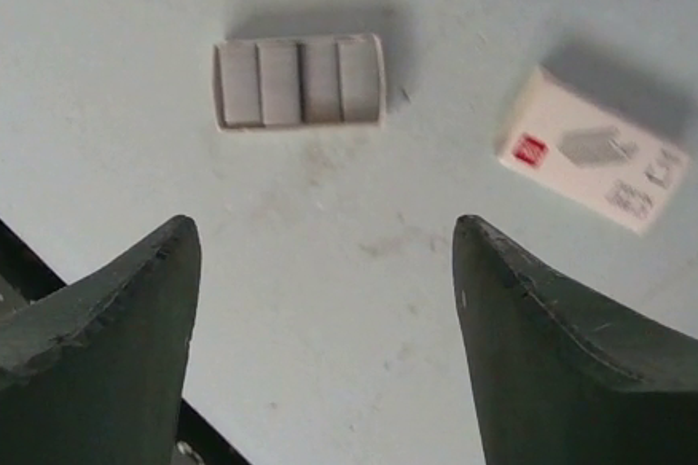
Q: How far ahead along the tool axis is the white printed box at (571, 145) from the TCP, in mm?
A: 56 millimeters ahead.
